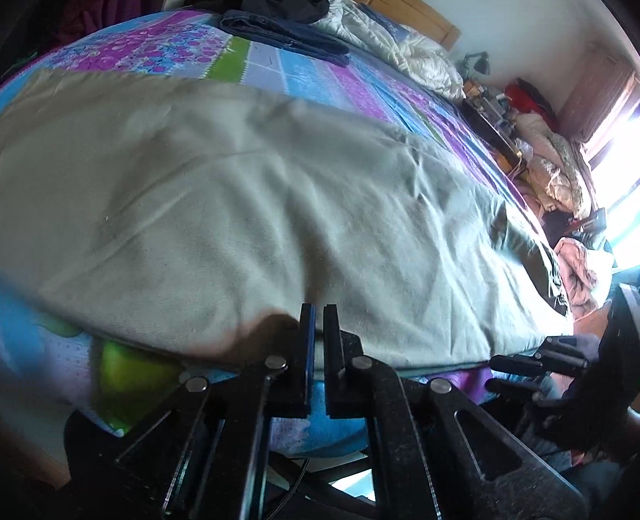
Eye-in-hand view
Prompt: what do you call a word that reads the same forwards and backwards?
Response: a palindrome

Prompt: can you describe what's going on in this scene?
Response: a black gripper is reaching toward a large greyish-green cloth spread out on a bed with a bright multicolored sheet. more folded fabric and a shiny pale bundle sit at the far side of the bed. to the right there's a cluttered corner with piled-up clothes or bedding near a bright window.

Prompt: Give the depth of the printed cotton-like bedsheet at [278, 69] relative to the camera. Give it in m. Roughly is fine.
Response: 0.29 meters

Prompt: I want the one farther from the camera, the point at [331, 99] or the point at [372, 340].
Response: the point at [331, 99]

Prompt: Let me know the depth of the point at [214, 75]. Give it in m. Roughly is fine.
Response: 0.21 meters

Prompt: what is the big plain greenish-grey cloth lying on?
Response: a bed with a colorful patterned sheet

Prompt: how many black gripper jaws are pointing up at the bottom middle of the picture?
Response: two

